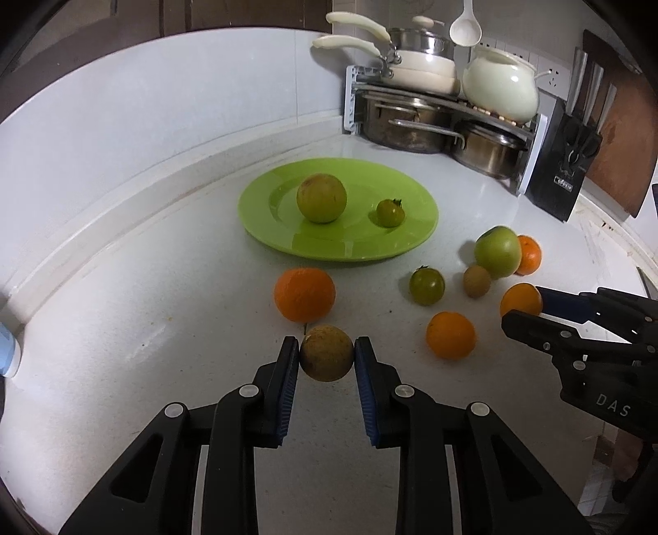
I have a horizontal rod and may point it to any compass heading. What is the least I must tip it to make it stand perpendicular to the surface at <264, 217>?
About 74 degrees
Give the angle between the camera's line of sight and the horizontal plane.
About 45 degrees
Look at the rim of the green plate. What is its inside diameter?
About 0.196 m
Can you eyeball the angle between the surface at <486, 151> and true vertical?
About 4 degrees
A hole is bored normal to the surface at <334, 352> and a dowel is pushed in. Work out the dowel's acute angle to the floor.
About 74 degrees
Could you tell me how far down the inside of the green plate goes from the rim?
About 0.015 m
